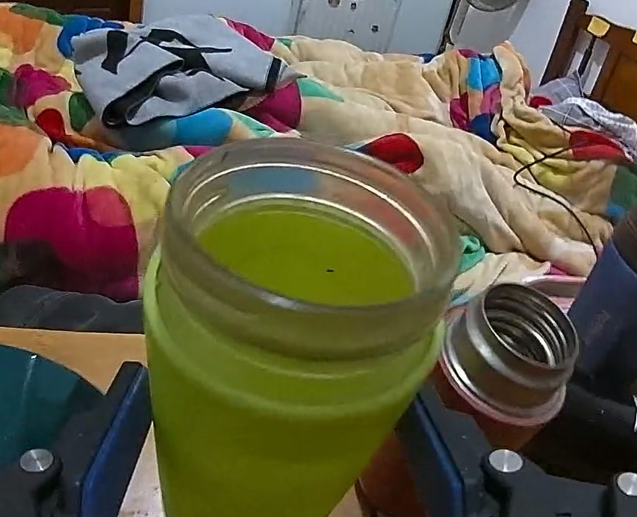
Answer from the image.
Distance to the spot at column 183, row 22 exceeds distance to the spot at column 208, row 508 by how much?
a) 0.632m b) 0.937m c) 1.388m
a
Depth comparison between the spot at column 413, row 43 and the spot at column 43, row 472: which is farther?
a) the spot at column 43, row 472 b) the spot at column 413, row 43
b
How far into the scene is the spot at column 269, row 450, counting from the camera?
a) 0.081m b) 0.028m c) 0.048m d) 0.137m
a
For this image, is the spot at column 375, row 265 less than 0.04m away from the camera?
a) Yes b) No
b
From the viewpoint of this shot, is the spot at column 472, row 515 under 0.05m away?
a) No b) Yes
a
